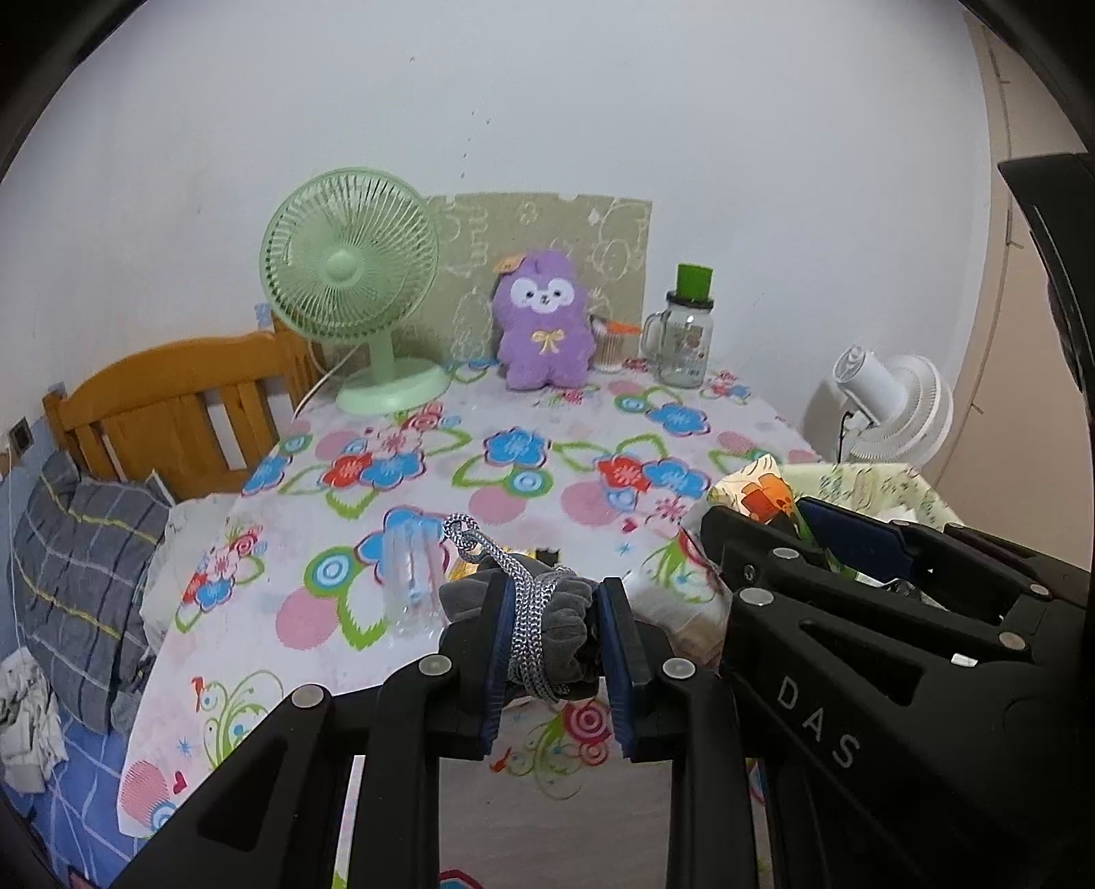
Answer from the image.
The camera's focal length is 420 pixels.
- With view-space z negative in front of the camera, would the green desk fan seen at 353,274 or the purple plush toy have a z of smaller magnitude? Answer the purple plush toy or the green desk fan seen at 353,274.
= the green desk fan
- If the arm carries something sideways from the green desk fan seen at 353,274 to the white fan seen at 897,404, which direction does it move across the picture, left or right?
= right
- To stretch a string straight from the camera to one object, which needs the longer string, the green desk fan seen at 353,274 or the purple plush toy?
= the purple plush toy
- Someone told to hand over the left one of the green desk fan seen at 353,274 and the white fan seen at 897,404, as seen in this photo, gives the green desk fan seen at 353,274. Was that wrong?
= no
